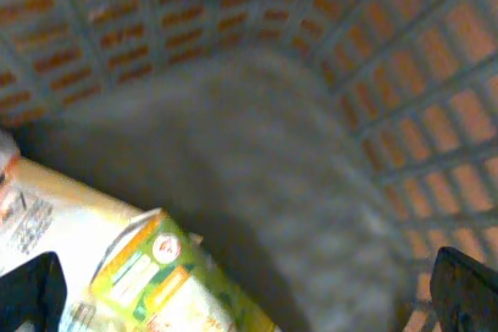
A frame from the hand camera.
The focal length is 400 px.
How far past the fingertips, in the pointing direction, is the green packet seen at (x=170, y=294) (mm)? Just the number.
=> 75
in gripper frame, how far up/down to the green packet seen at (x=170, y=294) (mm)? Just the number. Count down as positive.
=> 92
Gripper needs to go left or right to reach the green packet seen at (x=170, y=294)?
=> left
